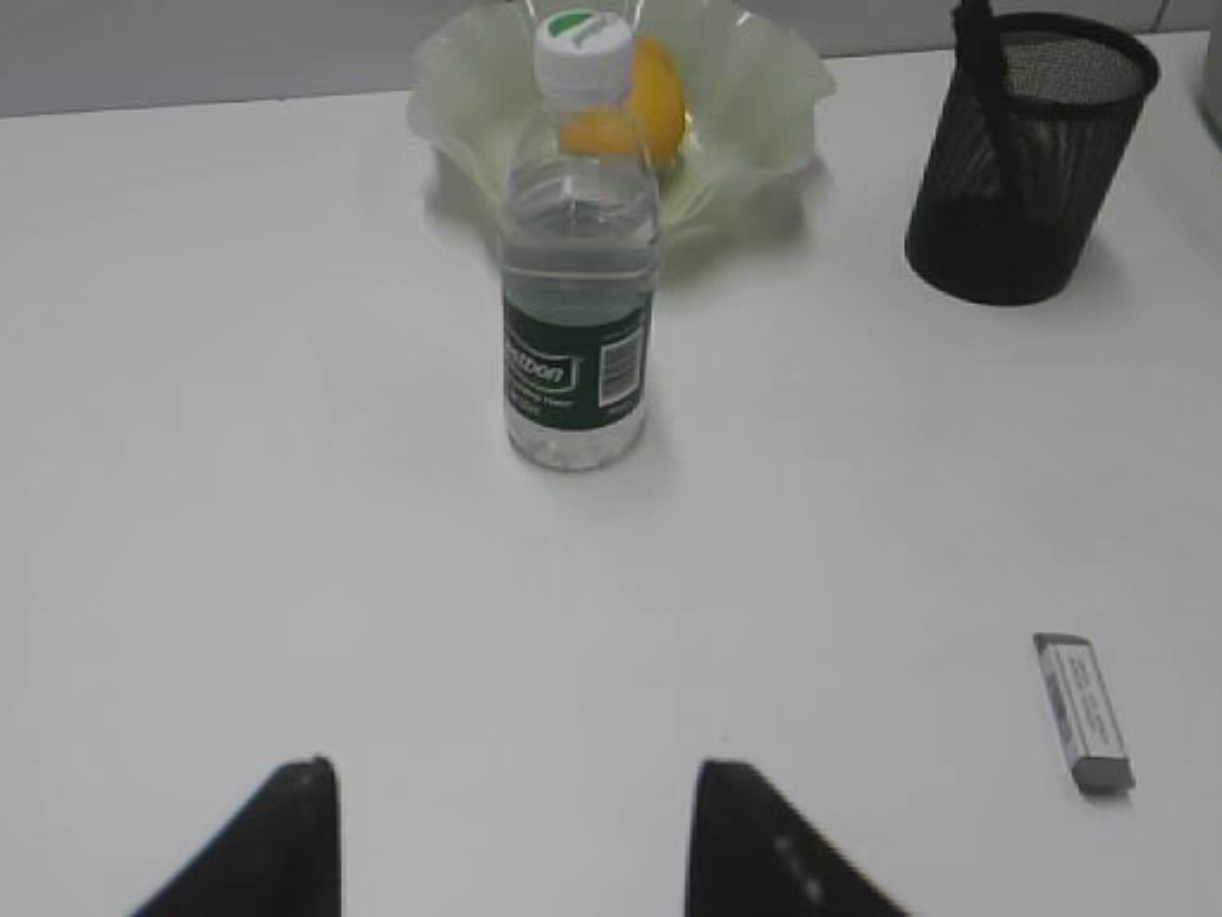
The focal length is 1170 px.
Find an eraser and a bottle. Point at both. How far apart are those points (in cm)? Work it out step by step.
Eraser: pixel (1087, 708), depth ≈ 39.3 cm
Bottle: pixel (574, 311), depth ≈ 42.1 cm
Difference in the image plane ≈ 21.7 cm
Depth difference = 42.1 - 39.3 = 2.8 cm
Distance = √(difference in the image plane² + depth difference²) = √(21.7² + 2.8²) = 21.9 cm
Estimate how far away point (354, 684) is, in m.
0.415
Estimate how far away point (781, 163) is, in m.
0.564
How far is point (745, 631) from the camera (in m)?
0.427
